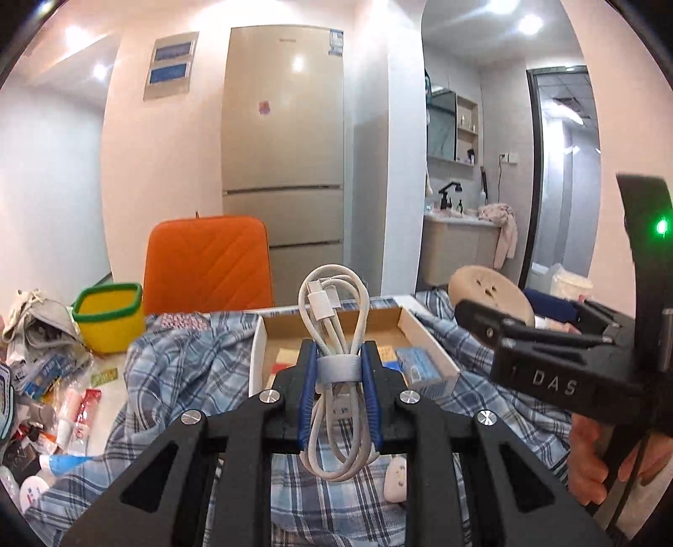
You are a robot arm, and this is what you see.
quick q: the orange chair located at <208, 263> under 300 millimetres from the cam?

no

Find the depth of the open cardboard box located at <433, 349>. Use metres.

0.328 metres

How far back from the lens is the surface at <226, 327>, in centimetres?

41.6 centimetres

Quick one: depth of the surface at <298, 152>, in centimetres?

95.7 centimetres

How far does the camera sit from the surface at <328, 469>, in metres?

0.196 metres

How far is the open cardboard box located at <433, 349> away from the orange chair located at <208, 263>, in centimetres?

50.9 centimetres

